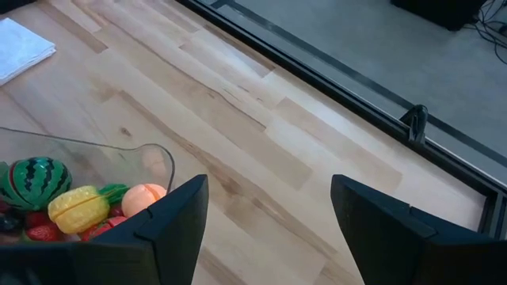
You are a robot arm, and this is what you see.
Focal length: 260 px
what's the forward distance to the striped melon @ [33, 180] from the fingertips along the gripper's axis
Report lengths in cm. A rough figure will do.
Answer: 14 cm
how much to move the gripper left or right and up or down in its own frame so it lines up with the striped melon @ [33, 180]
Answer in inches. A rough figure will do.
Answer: left 10 in, down 3 in
